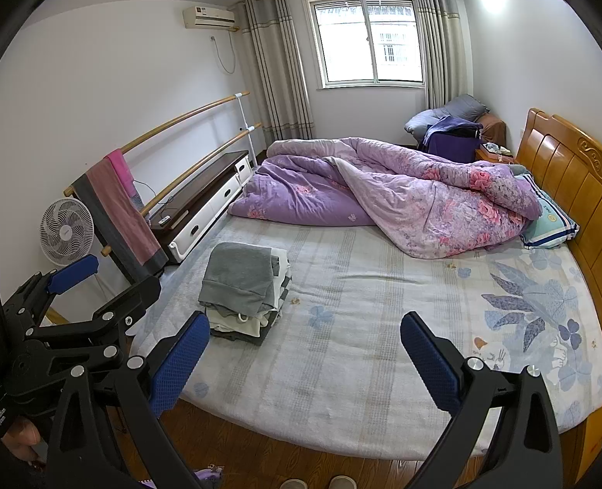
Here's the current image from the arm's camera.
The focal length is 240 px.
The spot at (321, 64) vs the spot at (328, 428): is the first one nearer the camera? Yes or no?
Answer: No.
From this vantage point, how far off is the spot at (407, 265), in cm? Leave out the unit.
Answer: 87
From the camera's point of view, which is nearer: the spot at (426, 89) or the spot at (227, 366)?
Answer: spot at (227, 366)
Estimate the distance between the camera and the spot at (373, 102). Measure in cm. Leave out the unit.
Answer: 269
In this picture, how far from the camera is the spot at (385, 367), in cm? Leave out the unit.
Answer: 59
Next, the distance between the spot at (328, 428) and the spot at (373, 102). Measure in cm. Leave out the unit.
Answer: 338
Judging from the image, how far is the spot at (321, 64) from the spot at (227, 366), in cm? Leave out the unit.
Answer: 340
